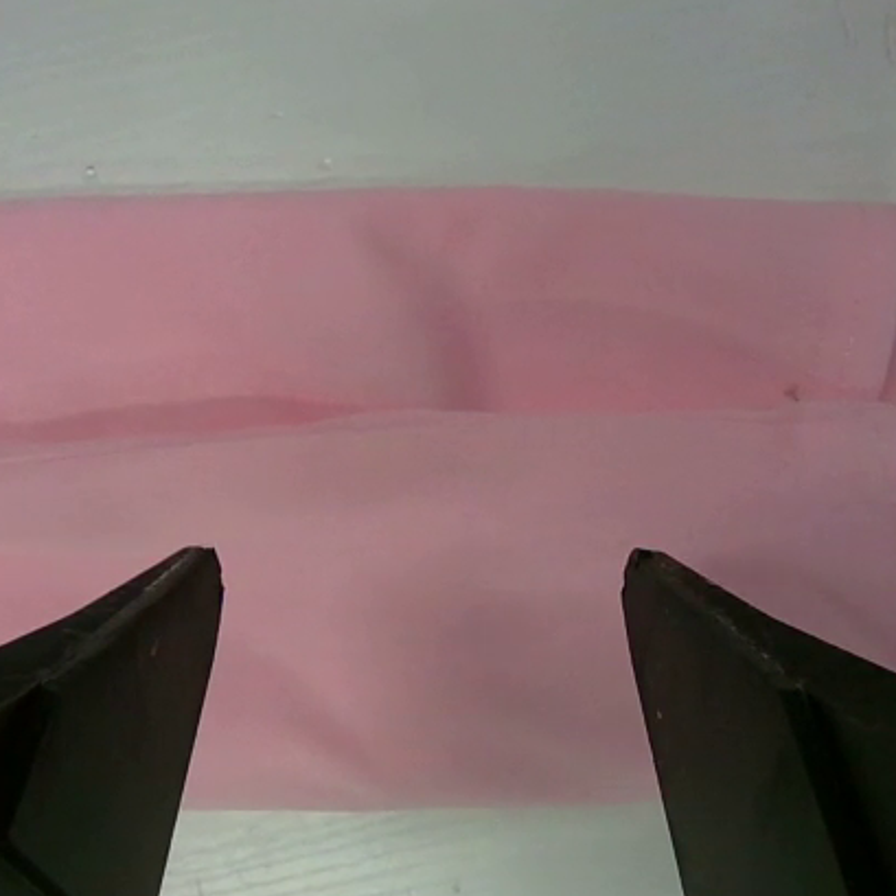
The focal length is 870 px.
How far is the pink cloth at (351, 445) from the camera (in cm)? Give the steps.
Actual size: about 16.5 cm
Opposite edges: (347, 193), (359, 807)
Size in pixels = sqrt((359 - 347)^2 + (807 - 193)^2) = 614 px
Distance = focal length * actual size / size in pixels = 870 * 16.5 / 614 = 23.4 cm
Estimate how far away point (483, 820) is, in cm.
23.0
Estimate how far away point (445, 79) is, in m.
0.23
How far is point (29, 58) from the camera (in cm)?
23.9
